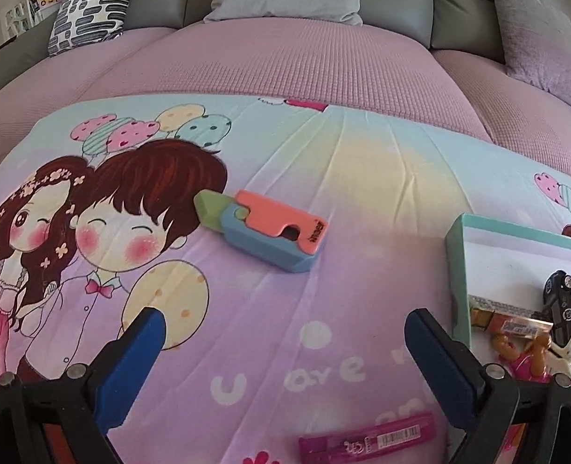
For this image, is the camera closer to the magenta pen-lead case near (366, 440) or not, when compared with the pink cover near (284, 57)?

yes

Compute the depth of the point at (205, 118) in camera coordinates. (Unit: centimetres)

29 centimetres.

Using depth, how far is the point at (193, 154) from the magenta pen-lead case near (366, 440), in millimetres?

My estimate is 259 millimetres.

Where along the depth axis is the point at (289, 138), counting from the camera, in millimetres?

Somewhere near 266 millimetres.

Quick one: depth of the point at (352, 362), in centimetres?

The camera is 16 centimetres from the point at (352, 362).

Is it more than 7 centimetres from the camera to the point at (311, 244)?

yes

